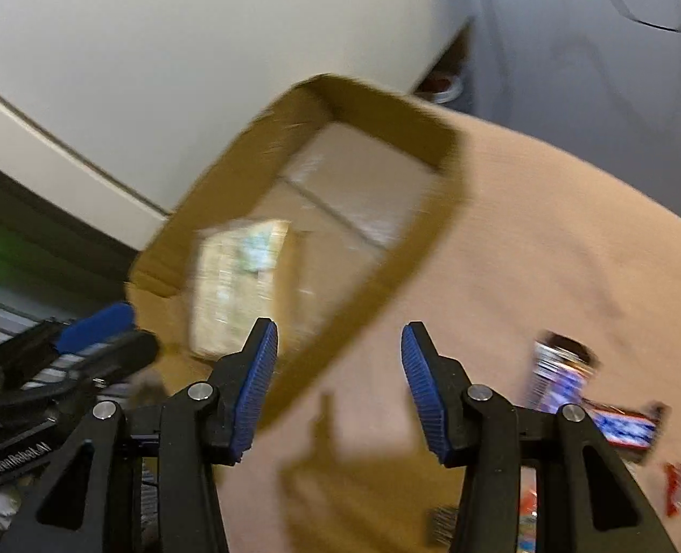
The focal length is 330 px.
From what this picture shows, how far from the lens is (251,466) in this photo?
0.226m

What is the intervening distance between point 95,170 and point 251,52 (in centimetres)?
17.6

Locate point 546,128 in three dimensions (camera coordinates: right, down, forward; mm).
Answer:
(498, -343, 629)

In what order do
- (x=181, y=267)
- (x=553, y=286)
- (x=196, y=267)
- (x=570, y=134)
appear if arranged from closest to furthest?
1. (x=553, y=286)
2. (x=196, y=267)
3. (x=181, y=267)
4. (x=570, y=134)

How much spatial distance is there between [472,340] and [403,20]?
44.1cm

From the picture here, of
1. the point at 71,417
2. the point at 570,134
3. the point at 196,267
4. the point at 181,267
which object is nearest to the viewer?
the point at 71,417

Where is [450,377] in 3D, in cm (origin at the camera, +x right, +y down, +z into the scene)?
(3.1, 2.8, 8.6)

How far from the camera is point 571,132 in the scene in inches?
22.77

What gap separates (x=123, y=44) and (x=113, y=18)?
26 millimetres

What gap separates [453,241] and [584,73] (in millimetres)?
567

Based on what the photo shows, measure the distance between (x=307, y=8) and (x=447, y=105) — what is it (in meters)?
0.436

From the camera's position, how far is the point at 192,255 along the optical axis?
11.38 inches

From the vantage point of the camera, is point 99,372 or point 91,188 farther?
point 91,188

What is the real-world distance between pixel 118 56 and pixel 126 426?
0.253 meters

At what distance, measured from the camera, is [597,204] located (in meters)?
0.190

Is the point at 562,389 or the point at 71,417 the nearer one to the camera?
the point at 71,417

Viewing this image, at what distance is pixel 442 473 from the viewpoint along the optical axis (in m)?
0.178

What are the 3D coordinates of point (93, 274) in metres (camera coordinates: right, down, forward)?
(-0.335, 0.003, 0.364)

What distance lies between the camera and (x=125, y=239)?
24.6cm

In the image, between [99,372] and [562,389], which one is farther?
[562,389]

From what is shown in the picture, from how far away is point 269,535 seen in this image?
0.650 ft

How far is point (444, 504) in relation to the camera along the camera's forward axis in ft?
0.552

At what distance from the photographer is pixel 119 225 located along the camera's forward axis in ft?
0.776
